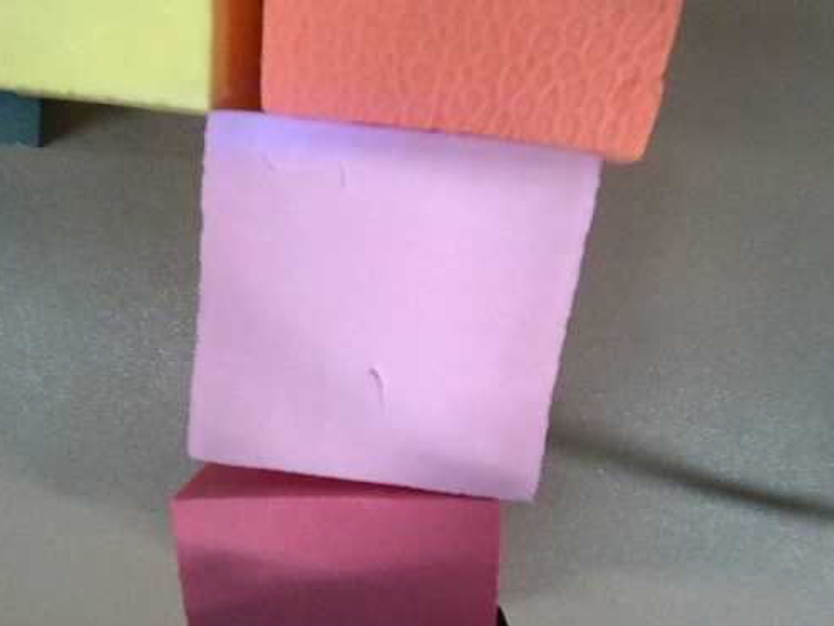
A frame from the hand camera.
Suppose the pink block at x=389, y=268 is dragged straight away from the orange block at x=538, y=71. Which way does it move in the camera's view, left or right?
left
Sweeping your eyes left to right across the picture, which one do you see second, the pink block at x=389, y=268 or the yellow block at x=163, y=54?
the pink block
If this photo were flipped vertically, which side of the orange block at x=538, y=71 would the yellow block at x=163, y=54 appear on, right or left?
left
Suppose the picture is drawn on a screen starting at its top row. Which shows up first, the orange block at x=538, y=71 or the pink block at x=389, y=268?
the orange block
